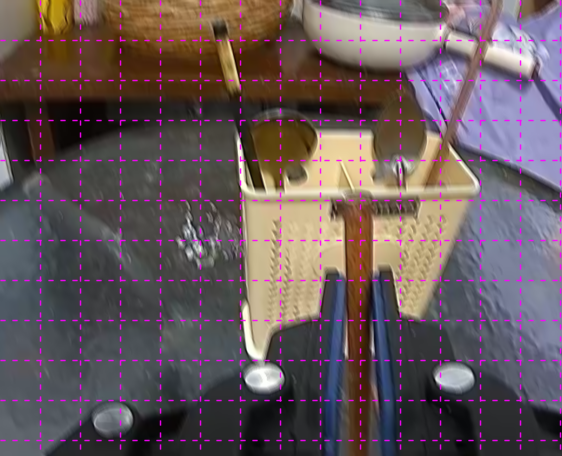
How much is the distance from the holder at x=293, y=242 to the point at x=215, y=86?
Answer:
57.3 centimetres.
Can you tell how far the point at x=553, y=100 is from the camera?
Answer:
76.4 centimetres.
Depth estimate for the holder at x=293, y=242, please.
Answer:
28.7 centimetres.
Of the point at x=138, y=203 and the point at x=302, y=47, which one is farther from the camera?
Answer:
The point at x=302, y=47.
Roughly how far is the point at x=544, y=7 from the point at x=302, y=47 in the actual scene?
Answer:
74.8 centimetres.
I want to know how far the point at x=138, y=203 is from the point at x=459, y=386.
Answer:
47.0 centimetres.
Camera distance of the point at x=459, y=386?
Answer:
7.6 centimetres.
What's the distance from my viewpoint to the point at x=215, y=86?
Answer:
79.4 centimetres.
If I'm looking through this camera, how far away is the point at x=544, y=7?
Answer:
111.5 centimetres.
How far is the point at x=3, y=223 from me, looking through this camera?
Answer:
45.9 centimetres.
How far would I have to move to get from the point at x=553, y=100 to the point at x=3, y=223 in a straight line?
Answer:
86.9 centimetres.
